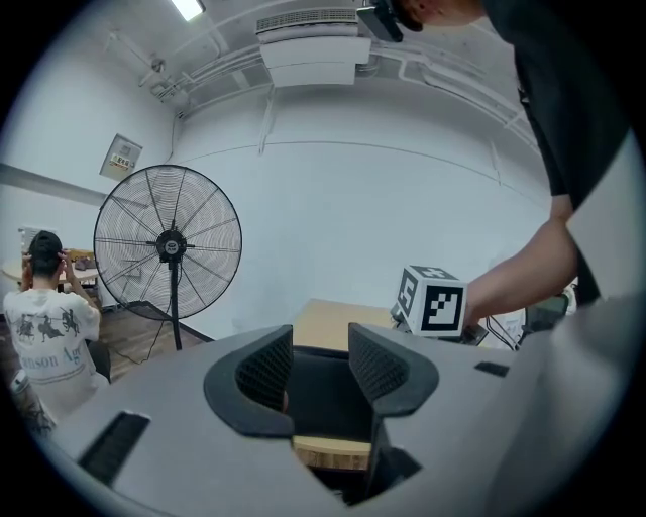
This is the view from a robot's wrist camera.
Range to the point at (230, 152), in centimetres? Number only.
137.8
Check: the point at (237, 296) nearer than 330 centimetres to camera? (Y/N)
Y
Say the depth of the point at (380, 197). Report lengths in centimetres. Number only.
121.2
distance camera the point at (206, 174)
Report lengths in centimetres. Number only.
140.9
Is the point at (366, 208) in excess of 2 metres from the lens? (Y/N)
N
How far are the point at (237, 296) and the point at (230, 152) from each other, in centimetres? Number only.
160.0
